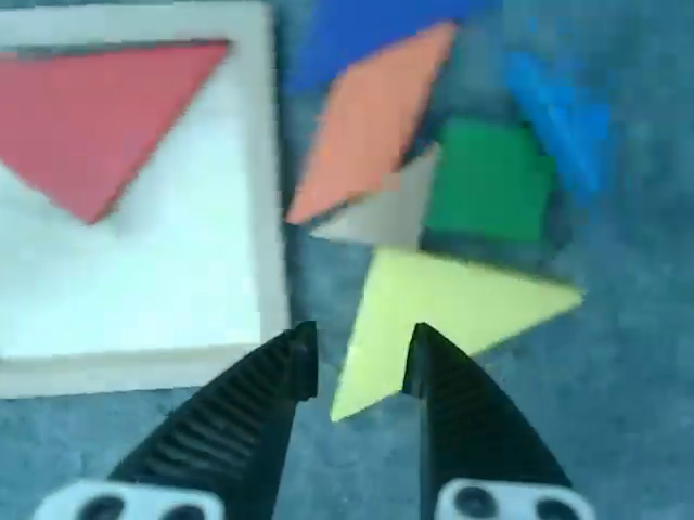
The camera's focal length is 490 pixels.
(1) If the gripper drifted off the blue triangle at (350,29) and ended up over the green square, which way did it drift, left or right?
a: left b: right
Solution: b
(2) If y counts upward from the bottom of the image, does min(y of the yellow triangle at (480,306), y of the green square) equal the y of the yellow triangle at (480,306)?
a: yes b: no
Solution: a
(3) The green square would end up on which side, left or right, if the picture were turned through 180°?
a: right b: left
Solution: b
(4) Is the yellow triangle at (480,306) most distant from the right or left edge of the photo?
a: left b: right
Solution: a
(5) With image rows numbered from the top starting at zero, is the row number of the green square larger than that of the yellow triangle at (480,306)?
a: yes b: no
Solution: b
